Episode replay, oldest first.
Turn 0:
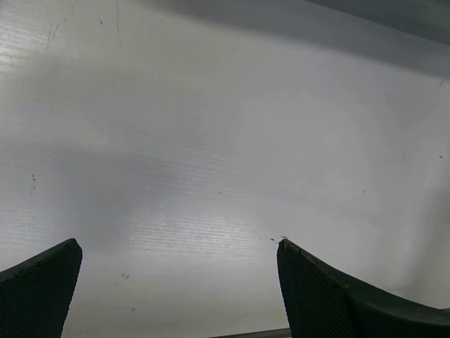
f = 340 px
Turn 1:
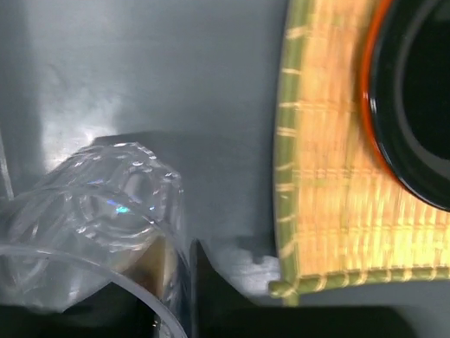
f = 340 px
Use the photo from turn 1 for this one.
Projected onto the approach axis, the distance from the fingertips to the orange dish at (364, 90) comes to 71 millimeters.
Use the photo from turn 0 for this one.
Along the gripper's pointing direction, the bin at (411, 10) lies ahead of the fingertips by 268 millimeters.
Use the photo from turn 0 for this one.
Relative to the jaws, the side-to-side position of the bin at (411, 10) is 215 millimeters to the right.
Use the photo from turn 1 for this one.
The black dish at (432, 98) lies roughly 154 millimeters from the fingertips.
